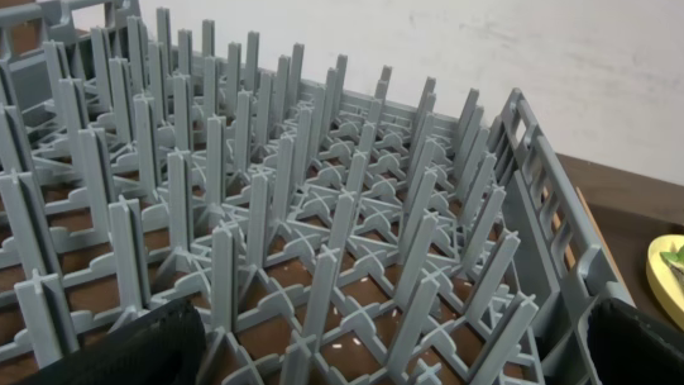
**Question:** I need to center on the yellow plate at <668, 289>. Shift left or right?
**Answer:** Right, that's it.

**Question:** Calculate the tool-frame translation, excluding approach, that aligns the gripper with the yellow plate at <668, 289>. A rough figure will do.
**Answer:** Shift 0.25 metres right and 0.19 metres down.

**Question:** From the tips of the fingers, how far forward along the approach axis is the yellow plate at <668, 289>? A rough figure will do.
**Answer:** 0.22 metres from the fingertips.

